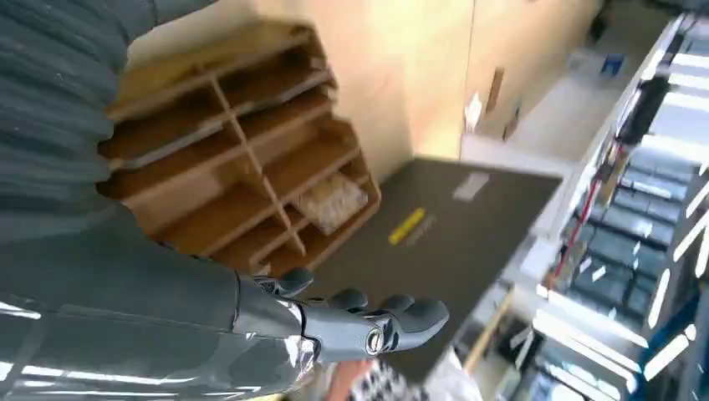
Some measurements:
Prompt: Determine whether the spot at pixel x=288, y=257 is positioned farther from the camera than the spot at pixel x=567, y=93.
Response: No

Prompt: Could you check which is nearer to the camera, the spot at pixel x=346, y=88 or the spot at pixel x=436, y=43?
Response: spot at pixel x=346, y=88

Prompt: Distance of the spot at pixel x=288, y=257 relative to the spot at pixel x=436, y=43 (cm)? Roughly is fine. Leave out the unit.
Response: 45

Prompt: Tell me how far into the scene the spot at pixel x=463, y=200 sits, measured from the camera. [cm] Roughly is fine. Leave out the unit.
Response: 52

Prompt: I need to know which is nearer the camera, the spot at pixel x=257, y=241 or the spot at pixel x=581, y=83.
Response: spot at pixel x=257, y=241

